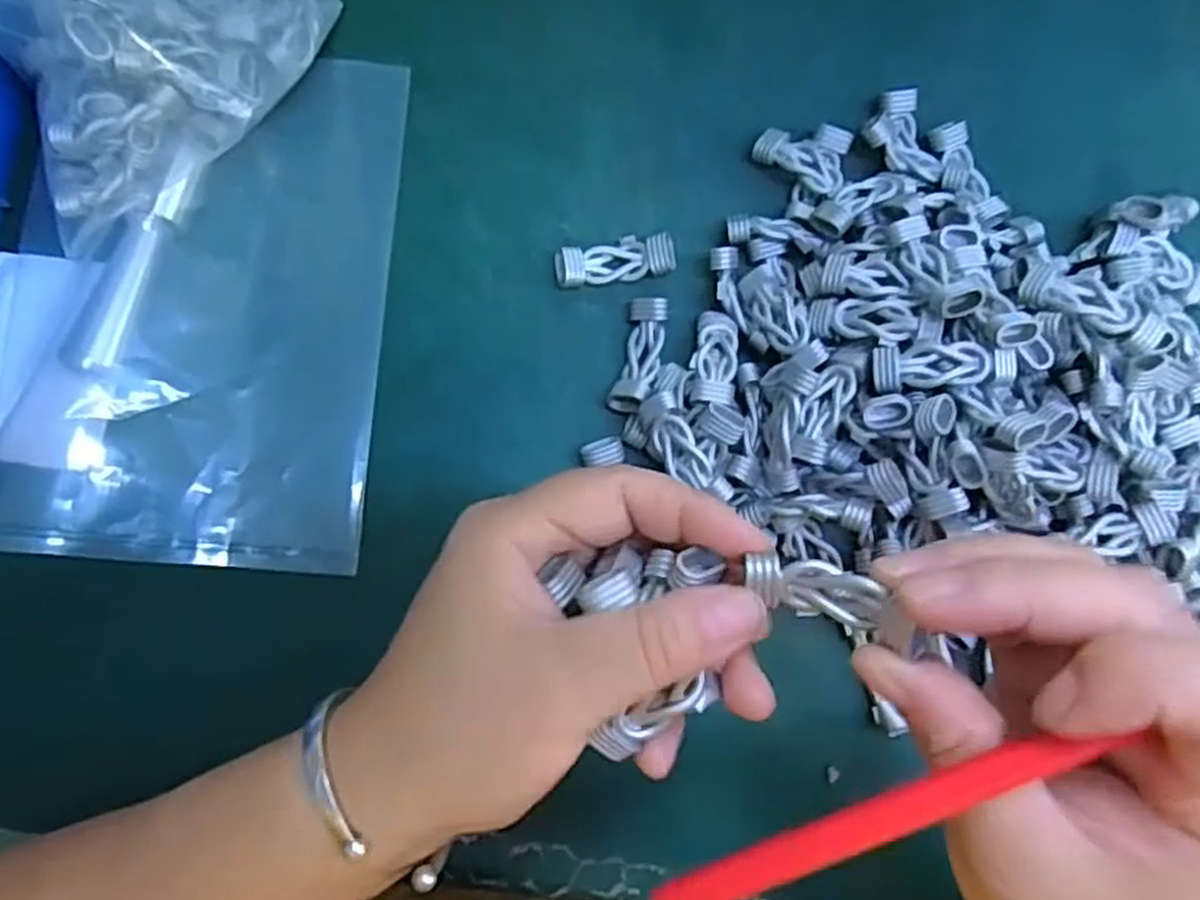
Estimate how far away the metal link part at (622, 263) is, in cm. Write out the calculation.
Edges: (554, 272), (675, 251)
Physical size ~ 4.7 cm
Size in the image = sqrt((675 - 554)**2 + (272 - 251)**2) = 123 px
Focal length ~ 810 px
Distance = focal length * physical size / size in the image = 810 * 4.7 / 123 = 31.0 cm
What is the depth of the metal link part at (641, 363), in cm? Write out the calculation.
Edges: (654, 297), (626, 414)
Physical size ~ 4.5 cm
Size in the image = sqrt((654 - 626)**2 + (414 - 297)**2) = 120 px
Distance = focal length * physical size / size in the image = 810 * 4.5 / 120 = 30.4 cm
